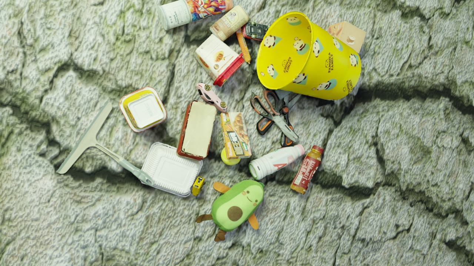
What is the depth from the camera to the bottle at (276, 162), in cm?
114.5
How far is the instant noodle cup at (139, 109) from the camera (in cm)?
96.0
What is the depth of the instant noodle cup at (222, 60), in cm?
102.6
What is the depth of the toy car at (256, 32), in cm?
108.4
